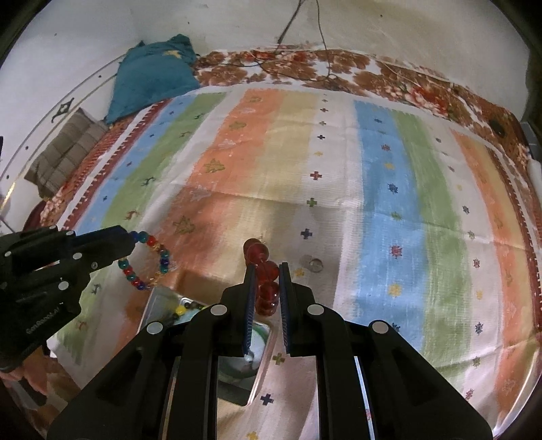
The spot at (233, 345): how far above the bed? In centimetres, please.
Roughly 18.7 centimetres.
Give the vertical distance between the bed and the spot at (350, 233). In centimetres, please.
Roughly 0.0 centimetres.
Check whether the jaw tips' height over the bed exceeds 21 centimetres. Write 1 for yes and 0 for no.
0.
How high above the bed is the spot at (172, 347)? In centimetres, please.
Roughly 19.0 centimetres.
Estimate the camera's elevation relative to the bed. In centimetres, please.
Roughly 26.4 centimetres.
